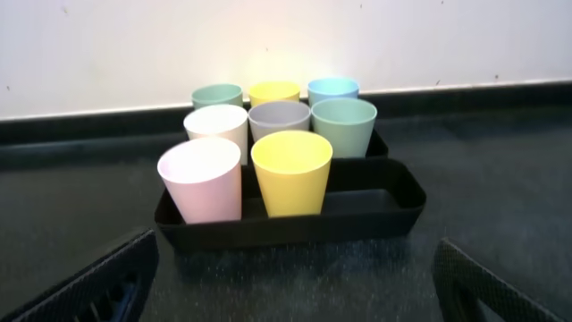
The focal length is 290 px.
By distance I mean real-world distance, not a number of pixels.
The spot at [401, 243] to the spot at [182, 122], how far? A rough figure will do.
Best guess: 38 centimeters.

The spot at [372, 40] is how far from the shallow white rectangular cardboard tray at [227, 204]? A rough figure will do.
I can't spot any shallow white rectangular cardboard tray.

Locate a yellow cup and estimate the distance from the camera (cm).
[292, 173], 25 centimeters

